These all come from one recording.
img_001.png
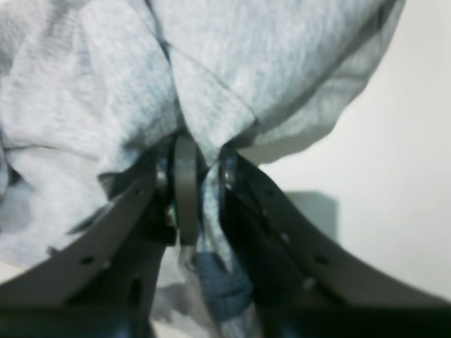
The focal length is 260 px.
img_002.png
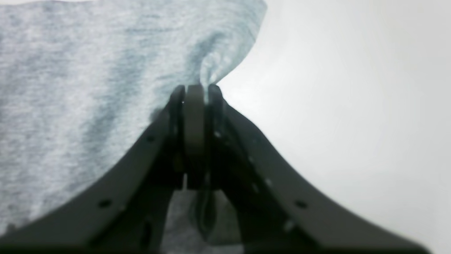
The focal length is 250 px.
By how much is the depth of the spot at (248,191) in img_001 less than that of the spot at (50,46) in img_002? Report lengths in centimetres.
3.6cm
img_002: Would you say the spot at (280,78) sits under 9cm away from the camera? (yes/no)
no
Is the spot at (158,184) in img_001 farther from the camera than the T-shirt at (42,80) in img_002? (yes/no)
no
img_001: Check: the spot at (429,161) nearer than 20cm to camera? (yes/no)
yes
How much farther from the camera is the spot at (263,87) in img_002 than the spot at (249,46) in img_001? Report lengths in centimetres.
2.5cm
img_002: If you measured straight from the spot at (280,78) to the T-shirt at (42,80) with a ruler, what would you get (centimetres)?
12.1cm
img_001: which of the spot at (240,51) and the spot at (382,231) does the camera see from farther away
the spot at (382,231)
